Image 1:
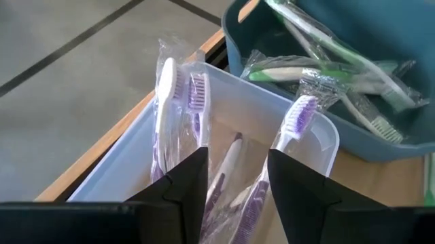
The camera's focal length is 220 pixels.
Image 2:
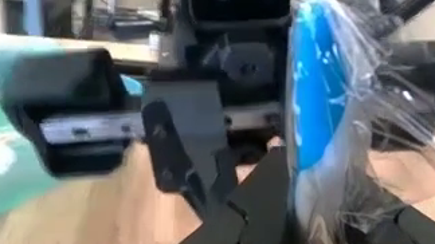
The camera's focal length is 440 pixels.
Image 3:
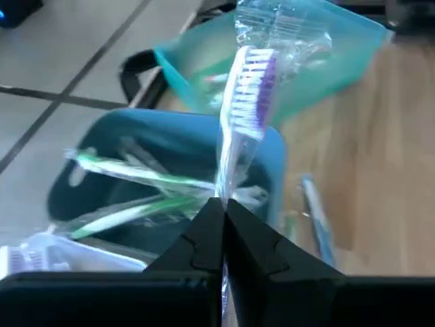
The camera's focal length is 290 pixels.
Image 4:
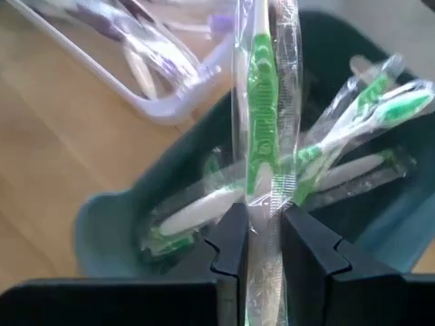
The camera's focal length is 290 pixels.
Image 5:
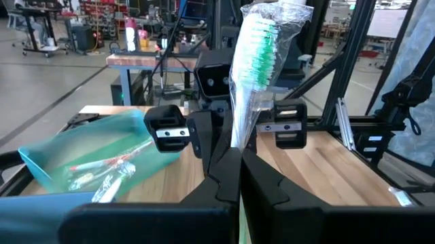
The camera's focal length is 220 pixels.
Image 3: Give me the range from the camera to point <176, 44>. Roughly 435 mm.
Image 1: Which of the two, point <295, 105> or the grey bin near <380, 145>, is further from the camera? My answer is the grey bin near <380, 145>.
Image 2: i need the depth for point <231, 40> Somewhere near 189 mm.
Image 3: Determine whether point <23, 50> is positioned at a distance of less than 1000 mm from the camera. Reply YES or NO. NO.
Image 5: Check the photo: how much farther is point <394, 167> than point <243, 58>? About 1926 mm further away.
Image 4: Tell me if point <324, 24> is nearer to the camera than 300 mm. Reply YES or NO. YES.
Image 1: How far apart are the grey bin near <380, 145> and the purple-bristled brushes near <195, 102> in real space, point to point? I'd say 147 mm.
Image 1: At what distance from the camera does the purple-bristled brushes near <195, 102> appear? I'd estimate 159 mm.
